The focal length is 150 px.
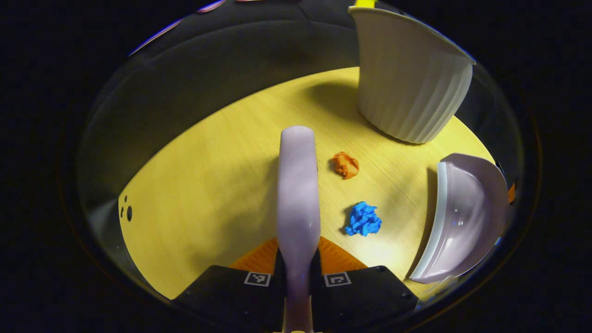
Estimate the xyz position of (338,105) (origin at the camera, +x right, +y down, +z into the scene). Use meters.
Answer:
(0.082, -0.140, 0.251)

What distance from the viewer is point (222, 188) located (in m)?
0.189

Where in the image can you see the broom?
[298, 185]

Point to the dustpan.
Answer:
[462, 221]

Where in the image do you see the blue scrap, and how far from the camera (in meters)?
[363,219], 0.137 meters

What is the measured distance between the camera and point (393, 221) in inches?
5.58

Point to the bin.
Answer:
(409, 78)

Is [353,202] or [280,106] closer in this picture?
[353,202]

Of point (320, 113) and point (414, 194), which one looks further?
point (320, 113)

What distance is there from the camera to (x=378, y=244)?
132 mm

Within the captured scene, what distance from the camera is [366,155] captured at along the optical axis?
19.1 cm

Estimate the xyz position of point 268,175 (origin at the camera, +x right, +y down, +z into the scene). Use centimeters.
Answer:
(-3.6, 0.8, 19.2)

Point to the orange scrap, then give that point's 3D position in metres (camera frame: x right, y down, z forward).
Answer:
(345, 164), at (0.060, -0.006, 0.169)

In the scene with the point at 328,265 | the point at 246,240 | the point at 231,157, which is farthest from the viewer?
the point at 231,157

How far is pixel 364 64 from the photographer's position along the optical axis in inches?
5.41

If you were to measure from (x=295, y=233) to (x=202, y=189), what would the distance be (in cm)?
17.3

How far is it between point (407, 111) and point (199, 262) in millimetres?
374

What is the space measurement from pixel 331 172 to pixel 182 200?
23.8cm

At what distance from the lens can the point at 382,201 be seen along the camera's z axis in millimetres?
156

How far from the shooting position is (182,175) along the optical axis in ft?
0.697

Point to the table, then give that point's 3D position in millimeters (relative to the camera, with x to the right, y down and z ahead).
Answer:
(208,185), at (-131, 27, 195)

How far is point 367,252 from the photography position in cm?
13.0

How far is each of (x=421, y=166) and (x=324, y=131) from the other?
6.83 inches
